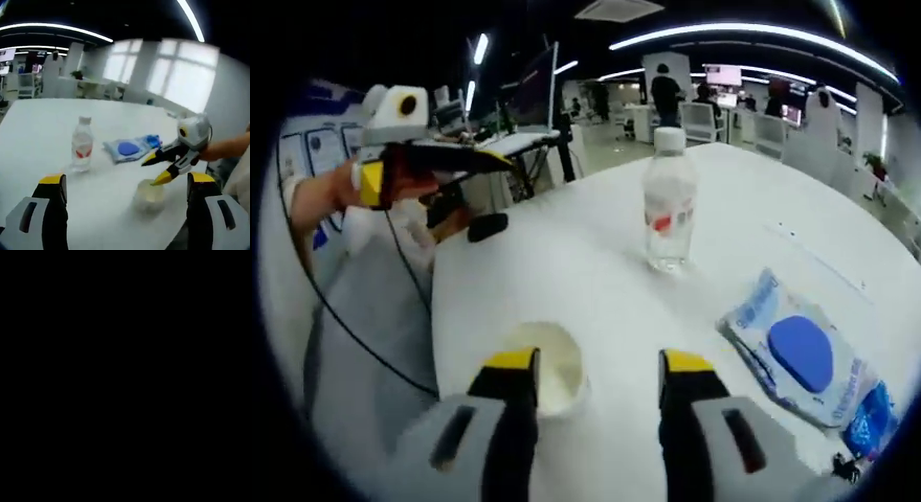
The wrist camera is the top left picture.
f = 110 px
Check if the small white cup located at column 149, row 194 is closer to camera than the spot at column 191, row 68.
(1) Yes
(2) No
1

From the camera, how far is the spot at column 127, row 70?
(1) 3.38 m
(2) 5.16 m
1

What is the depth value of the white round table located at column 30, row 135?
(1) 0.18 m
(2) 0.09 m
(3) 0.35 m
3

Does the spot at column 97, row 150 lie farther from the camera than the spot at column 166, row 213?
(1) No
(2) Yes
2

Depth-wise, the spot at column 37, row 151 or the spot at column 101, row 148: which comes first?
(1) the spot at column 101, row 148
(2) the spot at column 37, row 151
2

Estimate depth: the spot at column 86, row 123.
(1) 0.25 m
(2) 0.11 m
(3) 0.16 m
1

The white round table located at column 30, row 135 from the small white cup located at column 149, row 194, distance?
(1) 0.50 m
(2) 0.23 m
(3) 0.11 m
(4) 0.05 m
1

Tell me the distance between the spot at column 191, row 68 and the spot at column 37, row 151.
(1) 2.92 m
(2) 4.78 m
1

